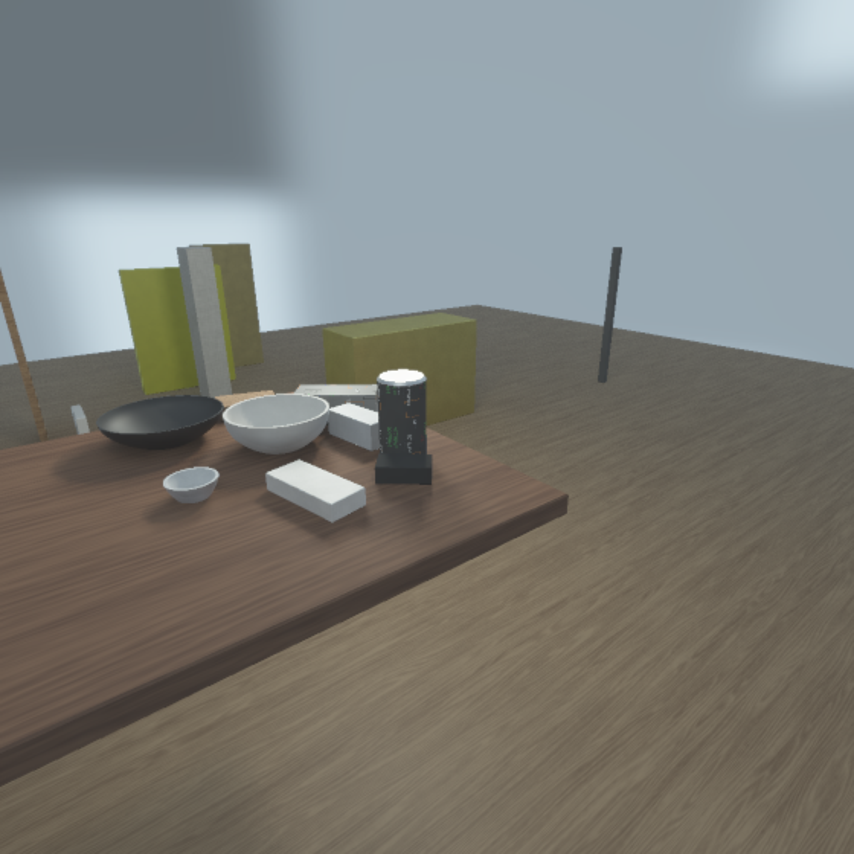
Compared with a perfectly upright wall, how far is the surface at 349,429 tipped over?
0 degrees
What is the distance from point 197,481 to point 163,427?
23.8 cm
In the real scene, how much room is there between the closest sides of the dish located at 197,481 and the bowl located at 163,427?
9.6 cm
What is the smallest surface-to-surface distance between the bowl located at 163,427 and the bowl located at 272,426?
1.9 cm
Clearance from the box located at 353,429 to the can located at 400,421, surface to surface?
2.0 cm
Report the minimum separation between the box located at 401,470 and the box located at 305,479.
4.5 cm
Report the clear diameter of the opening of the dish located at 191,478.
5.6 cm
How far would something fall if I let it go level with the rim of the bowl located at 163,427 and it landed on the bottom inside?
4.3 cm
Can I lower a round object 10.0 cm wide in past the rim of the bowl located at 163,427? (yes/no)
Yes
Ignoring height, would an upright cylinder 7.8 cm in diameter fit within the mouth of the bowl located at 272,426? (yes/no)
Yes
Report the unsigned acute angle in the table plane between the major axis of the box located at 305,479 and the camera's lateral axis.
40 degrees
